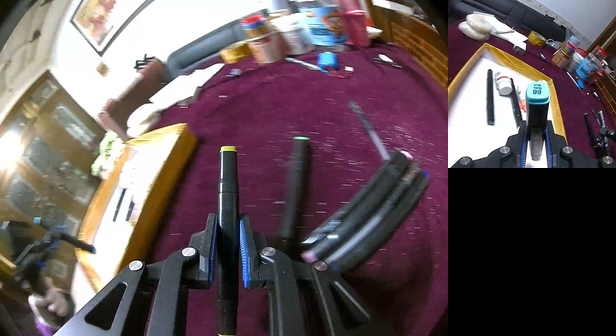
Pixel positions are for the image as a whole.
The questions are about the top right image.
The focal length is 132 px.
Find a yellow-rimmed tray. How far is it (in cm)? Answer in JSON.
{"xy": [555, 100], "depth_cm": 33.9}
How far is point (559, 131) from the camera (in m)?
0.273
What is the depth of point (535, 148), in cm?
11.7
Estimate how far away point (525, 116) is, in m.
0.283
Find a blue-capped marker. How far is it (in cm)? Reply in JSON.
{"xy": [537, 106], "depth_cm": 8.3}
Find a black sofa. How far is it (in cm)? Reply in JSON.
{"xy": [491, 2], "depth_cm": 122.0}
